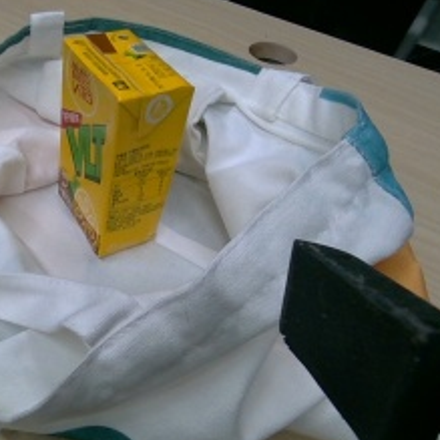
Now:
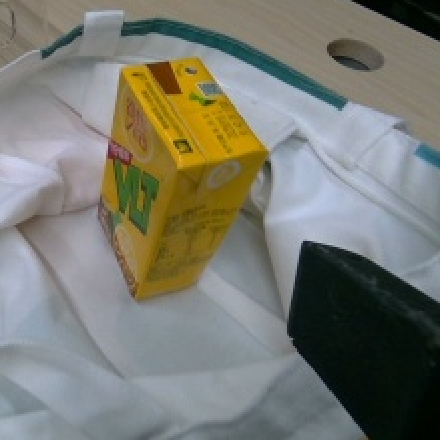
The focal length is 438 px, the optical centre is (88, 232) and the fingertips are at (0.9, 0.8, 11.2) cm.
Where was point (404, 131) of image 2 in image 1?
[310, 83]
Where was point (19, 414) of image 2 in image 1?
[2, 340]
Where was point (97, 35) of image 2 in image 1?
[43, 34]
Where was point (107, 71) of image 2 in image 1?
[54, 66]
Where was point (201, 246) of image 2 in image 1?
[152, 191]
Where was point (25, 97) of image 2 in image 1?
out of view
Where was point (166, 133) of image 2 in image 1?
[106, 78]
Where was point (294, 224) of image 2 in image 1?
[232, 169]
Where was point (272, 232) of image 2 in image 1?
[214, 179]
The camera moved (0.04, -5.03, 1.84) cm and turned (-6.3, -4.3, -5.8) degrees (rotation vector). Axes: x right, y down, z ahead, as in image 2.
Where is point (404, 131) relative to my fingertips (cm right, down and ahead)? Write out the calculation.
Match in image 1: (310, 83)
Lens distortion: small
Corrected for the turn = (310, 83) rotated by (6.3, 4.3, 5.8) degrees = (382, 46)
Parallax in y = 46 - 131 = -85 px
Pixels from centre = 46 - 232 = -186 px
Depth = (focal length * move down - pixels from centre * move ahead) / parallax = (438 * (-5.03) - (-186) * 1.84) / (-85) = (-2203.14 - (-342.24)) / (-85) = -1860.9 / (-85) = 21.9 cm
Right of the camera ≈ 16.0 cm
Down from the camera ≈ -5.1 cm
Offset = (right, down, depth) - fingertips = (16.0, -5.1, 21.9) - (0.9, 0.8, 11.2) = (15.1, -5.9, 10.7) cm
Would closing now pinch that exact spot? no
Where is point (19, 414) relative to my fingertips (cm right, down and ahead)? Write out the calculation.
Match in image 1: (2, 340)
Lens distortion: small
Corrected for the turn = (2, 340) rotated by (6.3, 4.3, 5.8) degrees = (29, 282)
Parallax in y = 282 - 414 = -132 px
Pixels from centre = 282 - 232 = 50 px
Depth = (focal length * move down - pixels from centre * move ahead) / parallax = (438 * (-5.03) - 50 * 1.84) / (-132) = (-2203.14 - 92) / (-132) = -2295.14 / (-132) = 17.4 cm
Right of the camera = (x - centre x) * depth / focal length = (19 - 88) * 17.4 / 438 = -2.7 cm
Down from the camera = (y - centre y) * depth / focal length = (414 - 232) * 17.4 / 438 = 7.2 cm
Offset = (right, down, depth) - fingertips = (-2.7, 7.2, 17.4) - (0.9, 0.8, 11.2) = (-3.6, 6.4, 6.2) cm
Would closing now pinch that exact spot? no
